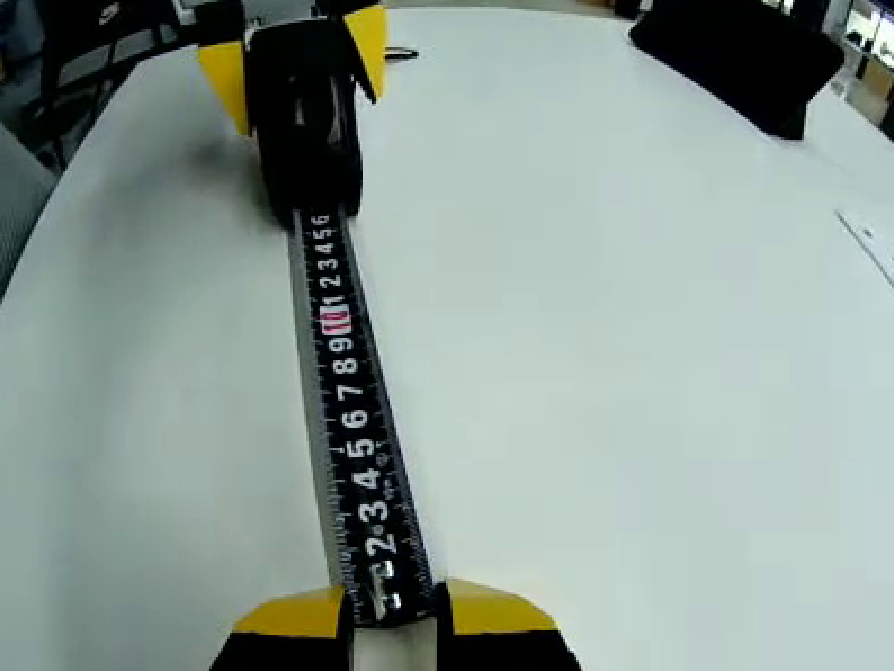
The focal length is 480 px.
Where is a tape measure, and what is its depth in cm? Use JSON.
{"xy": [370, 519], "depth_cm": 12.5}
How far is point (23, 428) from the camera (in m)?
0.158
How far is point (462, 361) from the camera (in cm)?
17.0
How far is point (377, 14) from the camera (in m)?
0.178
